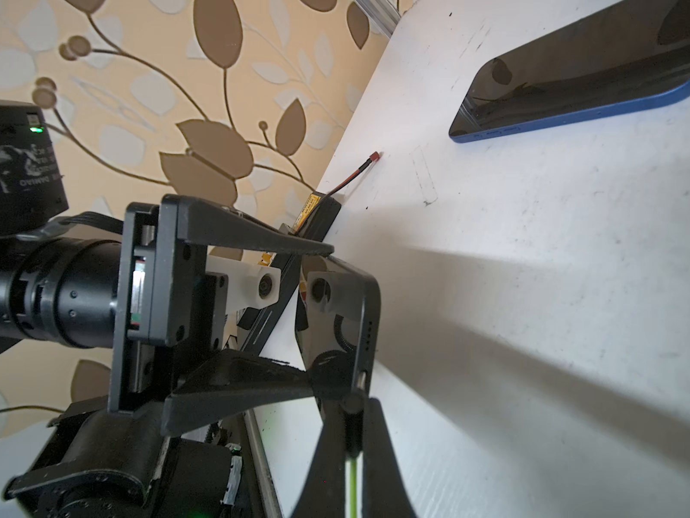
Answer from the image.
which one closer to camera, the point at column 23, row 374 or the point at column 475, row 80? The point at column 475, row 80.
I need to know which of the point at column 89, row 209 and the point at column 47, row 308 is farther from the camera. The point at column 89, row 209.
Estimate the real-world distance between the point at column 466, row 311 and the point at column 174, row 90. 585mm.
